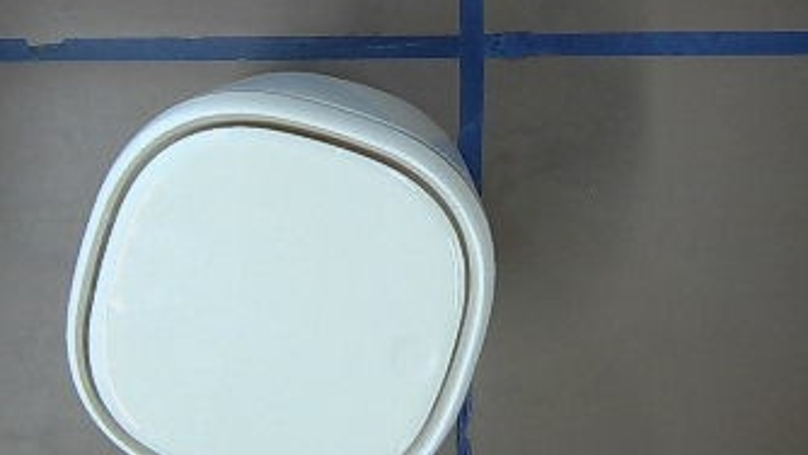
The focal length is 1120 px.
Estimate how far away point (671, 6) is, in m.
0.471
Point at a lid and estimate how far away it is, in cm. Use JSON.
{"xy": [269, 308], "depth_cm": 35.2}
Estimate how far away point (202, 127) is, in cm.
34.5
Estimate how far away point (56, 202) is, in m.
0.489
